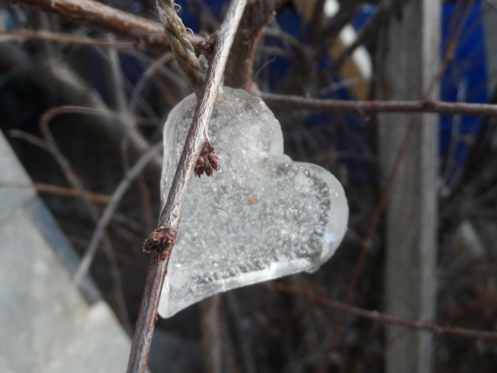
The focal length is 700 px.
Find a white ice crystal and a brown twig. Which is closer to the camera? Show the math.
White ice crystal: pixel (246, 204), depth ≈ 15.7 cm
Brown twig: pixel (87, 200), depth ≈ 28.2 cm
Depths: 15.7 < 28.2
Closer to the camera: white ice crystal
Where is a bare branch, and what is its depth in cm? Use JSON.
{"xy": [112, 209], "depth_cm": 25.1}
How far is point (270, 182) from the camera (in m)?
0.159
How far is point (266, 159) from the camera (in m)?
0.157
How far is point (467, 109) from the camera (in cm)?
16.9
